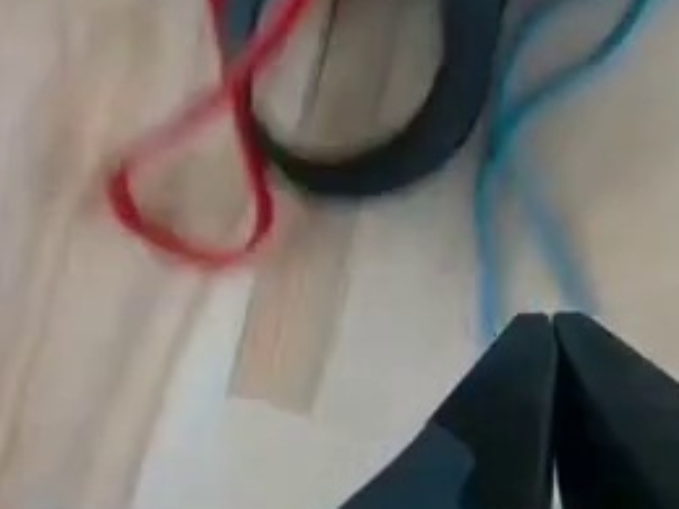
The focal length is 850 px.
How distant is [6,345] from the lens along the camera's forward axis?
0.171 metres

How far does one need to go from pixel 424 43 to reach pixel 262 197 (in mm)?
39

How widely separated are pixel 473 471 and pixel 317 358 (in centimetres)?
9.8

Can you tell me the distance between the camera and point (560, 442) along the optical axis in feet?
0.283

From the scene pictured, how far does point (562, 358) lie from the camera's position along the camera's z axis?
88 mm

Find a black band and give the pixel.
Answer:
[437, 123]

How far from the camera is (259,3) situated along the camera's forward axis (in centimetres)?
13.2

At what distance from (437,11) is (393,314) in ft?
0.180

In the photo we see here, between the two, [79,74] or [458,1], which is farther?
[79,74]

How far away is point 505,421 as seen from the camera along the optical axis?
73mm

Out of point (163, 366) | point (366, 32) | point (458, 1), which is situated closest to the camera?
point (458, 1)

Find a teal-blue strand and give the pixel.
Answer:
(487, 244)

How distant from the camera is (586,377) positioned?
0.082 m

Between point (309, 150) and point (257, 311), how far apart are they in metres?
0.032

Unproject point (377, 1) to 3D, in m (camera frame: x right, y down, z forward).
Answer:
(0.007, -0.043, 0.143)

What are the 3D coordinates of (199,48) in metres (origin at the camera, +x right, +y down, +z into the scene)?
(-0.024, -0.036, 0.151)

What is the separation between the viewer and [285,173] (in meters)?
0.144

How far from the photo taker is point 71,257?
16.4 cm
